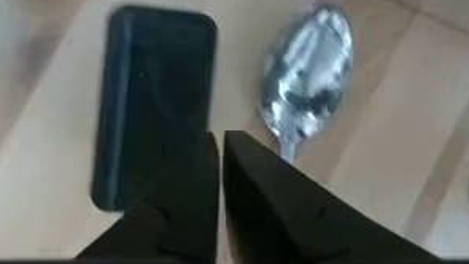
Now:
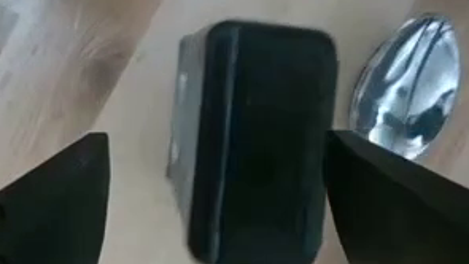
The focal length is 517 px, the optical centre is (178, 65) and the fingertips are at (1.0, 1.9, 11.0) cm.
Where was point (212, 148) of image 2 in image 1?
[108, 123]
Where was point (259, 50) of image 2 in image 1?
[149, 35]
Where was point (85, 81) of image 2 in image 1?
[20, 61]
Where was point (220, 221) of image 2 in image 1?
[117, 178]
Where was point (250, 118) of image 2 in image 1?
[142, 91]
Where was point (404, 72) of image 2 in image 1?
[301, 56]
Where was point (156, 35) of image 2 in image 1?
[85, 20]
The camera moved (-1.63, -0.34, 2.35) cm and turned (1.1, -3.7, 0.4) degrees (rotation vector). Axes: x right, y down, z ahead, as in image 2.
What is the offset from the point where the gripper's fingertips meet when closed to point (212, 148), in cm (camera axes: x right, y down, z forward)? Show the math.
In image 1: (108, 123)
Lens distortion: small
Without the rotation = (108, 123) rotated by (-1.1, 3.7, -0.4) degrees = (142, 133)
Shift in x = 142 - 212 = -70 px
Pixels from centre = 142 - 178 = -36 px
Depth = (focal length × move right - pixels from centre × move ahead) / shift = (517 × (-1.63) - (-36) × 2.35) / (-70) = (-842.71 - (-84.6)) / (-70) = -758.11 / (-70) = 10.8 cm
Right of the camera = (x - centre x) × depth / focal length = (212 - 178) × 10.8 / 517 = 0.7 cm
Down from the camera = (y - centre y) × depth / focal length = (148 - 65) × 10.8 / 517 = 1.7 cm
From the fingertips = (right, down, depth) - fingertips = (0.7, 1.7, 10.8) - (1.0, 1.9, 11.0) = (-0.3, -0.2, -0.2) cm
Is that point where the fingertips would close? yes
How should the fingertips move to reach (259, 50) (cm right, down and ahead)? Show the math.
In image 1: (149, 35)
Lens distortion: small
Without the rotation = (149, 35) rotated by (-1.1, 3.7, -0.4) degrees = (182, 45)
Shift in x = 182 - 259 = -77 px
Pixels from centre = 182 - 178 = 4 px
Depth = (focal length × move right - pixels from centre × move ahead) / shift = (517 × (-1.63) - 4 × 2.35) / (-77) = (-842.71 - 9.4) / (-77) = -852.11 / (-77) = 11.1 cm
Right of the camera = (x - centre x) × depth / focal length = (259 - 178) × 11.1 / 517 = 1.7 cm
Down from the camera = (y - centre y) × depth / focal length = (50 - 65) × 11.1 / 517 = -0.3 cm
From the fingertips = (right, down, depth) - fingertips = (1.7, -0.3, 11.1) - (1.0, 1.9, 11.0) = (0.7, -2.2, 0.1) cm
Is that point where the fingertips would close? no
